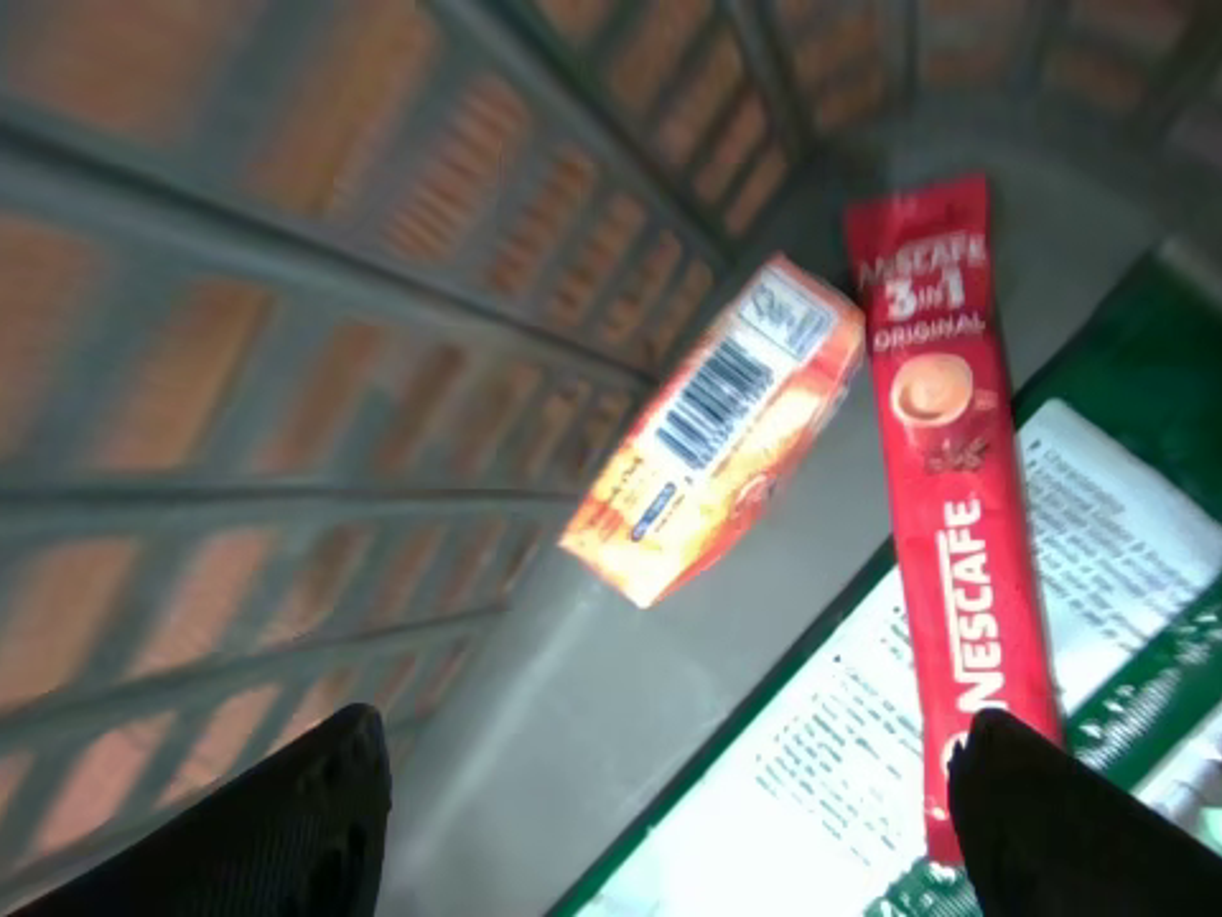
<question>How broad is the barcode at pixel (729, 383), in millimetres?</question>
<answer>14 mm.</answer>
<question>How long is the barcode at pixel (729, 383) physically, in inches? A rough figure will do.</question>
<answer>1 in.</answer>
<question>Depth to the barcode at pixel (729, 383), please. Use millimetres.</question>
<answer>170 mm.</answer>
